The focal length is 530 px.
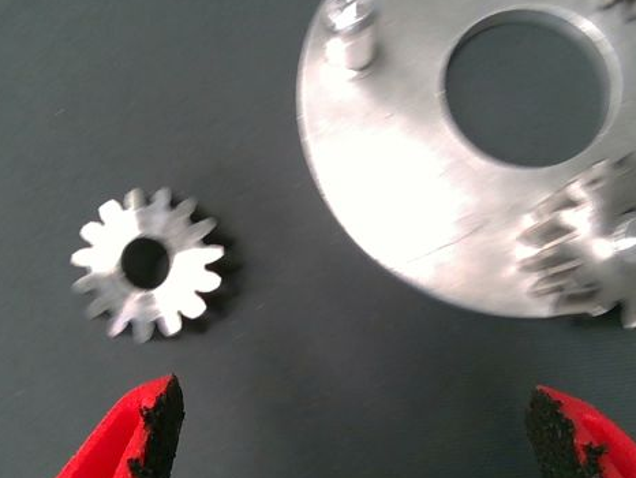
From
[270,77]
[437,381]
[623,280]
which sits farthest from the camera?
[270,77]

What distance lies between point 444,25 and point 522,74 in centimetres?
2.9

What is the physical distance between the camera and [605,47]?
6.45 inches

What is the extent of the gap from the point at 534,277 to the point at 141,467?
121 millimetres

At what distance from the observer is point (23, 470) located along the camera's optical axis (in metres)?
0.16

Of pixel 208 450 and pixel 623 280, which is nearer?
pixel 623 280

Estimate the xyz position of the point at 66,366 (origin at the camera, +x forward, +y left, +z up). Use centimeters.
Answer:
(16.4, 8.0, -4.1)

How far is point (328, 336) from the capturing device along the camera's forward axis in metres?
0.16

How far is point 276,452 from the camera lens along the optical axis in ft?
0.51

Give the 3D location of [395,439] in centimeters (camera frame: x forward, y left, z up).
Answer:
(15.3, -2.3, -5.9)

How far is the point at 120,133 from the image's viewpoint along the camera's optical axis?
17.7cm

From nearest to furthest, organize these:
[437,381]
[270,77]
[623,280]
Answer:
[623,280] < [437,381] < [270,77]

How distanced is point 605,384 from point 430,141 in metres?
0.09

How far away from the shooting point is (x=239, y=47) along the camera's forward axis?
17.9 cm

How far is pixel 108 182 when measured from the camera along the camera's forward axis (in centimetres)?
17.4

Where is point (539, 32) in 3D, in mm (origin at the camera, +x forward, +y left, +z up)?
(172, -70, 65)

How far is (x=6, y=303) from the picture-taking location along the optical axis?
169 mm

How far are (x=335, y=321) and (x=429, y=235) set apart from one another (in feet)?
0.12

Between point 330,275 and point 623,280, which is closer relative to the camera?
point 623,280

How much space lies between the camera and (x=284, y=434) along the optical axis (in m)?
0.16

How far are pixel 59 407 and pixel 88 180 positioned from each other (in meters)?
0.07

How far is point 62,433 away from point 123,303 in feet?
0.18
